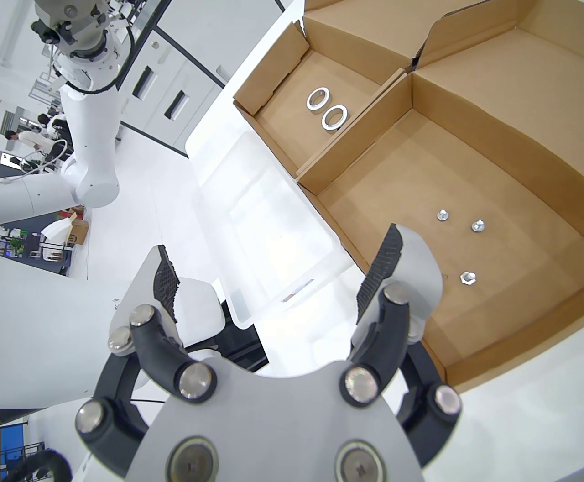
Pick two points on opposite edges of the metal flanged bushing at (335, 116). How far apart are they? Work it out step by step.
Actual size ~ 5.3 cm
Opposite edges: (324, 129), (344, 106)
Size in pixels = sqrt((344 - 324)**2 + (129 - 106)**2) = 30 px
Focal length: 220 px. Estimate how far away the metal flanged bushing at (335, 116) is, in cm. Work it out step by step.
Distance from the camera = focal length * actual size / size in pixels = 220 * 5.3 / 30 = 38.9 cm
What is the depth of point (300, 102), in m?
0.472
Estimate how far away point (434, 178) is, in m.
0.292
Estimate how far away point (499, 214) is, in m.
0.241
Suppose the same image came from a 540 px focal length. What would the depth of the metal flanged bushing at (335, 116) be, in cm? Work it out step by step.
Distance from the camera = focal length * actual size / size in pixels = 540 * 5.3 / 30 = 95.4 cm
